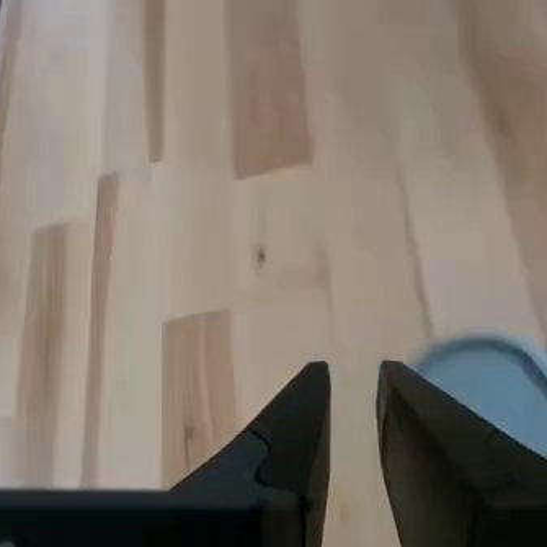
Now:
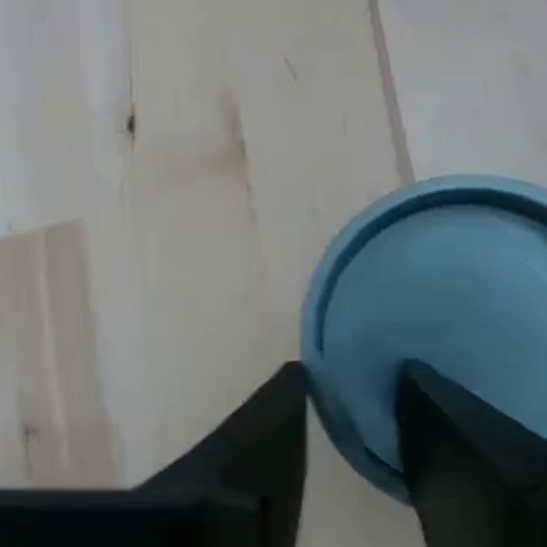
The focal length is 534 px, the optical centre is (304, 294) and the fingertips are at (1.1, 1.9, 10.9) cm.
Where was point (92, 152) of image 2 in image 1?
[238, 271]
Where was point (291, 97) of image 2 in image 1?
[356, 253]
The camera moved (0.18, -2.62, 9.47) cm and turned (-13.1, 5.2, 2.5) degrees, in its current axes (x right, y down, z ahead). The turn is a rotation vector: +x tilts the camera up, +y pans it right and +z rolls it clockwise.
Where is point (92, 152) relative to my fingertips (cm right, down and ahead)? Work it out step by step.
Same point in image 1: (238, 271)
Lens distortion: small
With the camera's turn undone = (238, 271) rotated by (13.1, -5.2, -2.5) degrees = (181, 148)
Shift in x = 181 - 92 = 89 px
Pixels from centre = 181 - 304 = -123 px
Depth = (focal length * move right - pixels from centre * move ahead) / shift = (534 * 0.18 - (-123) * 9.47) / 89 = (96.12 - (-1164.81)) / 89 = 1260.93 / 89 = 14.2 cm
Right of the camera = (x - centre x) * depth / focal length = (92 - 304) * 14.2 / 534 = -5.6 cm
Down from the camera = (y - centre y) * depth / focal length = (152 - 294) * 14.2 / 534 = -3.8 cm
Offset = (right, down, depth) - fingertips = (-5.6, -3.8, 14.2) - (1.1, 1.9, 10.9) = (-6.7, -5.7, 3.3) cm
Between the fingers? no
